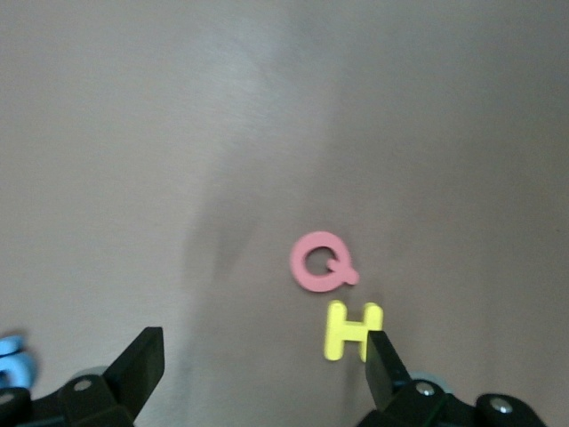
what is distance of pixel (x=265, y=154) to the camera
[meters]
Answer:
0.193 meters
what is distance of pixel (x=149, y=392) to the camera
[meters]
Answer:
0.137 meters
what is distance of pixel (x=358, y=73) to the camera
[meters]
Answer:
0.194 meters
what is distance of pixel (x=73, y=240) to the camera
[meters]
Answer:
0.190 meters
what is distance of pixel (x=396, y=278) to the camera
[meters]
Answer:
0.196 meters
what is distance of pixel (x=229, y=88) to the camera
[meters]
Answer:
0.192 meters
